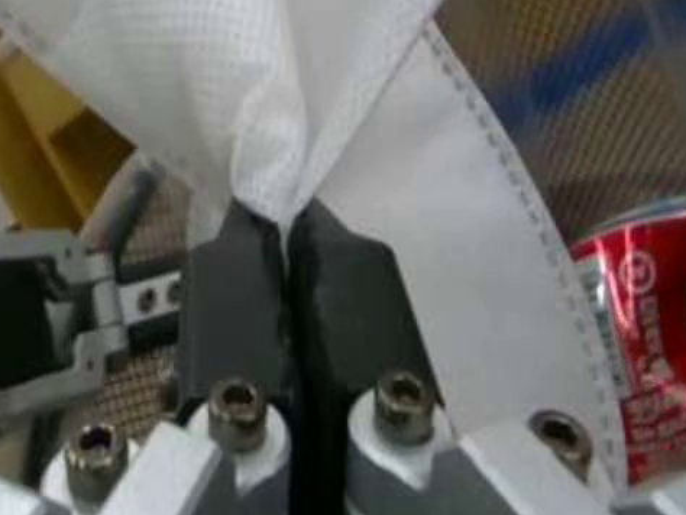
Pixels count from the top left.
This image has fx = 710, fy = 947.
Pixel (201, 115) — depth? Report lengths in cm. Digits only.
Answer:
13.3
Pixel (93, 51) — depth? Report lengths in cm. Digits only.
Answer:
13.3
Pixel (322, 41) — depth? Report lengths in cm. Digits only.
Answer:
13.6
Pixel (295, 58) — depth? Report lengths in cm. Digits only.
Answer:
13.3
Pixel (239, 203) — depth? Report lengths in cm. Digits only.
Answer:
13.0
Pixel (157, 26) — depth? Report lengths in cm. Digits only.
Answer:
12.9
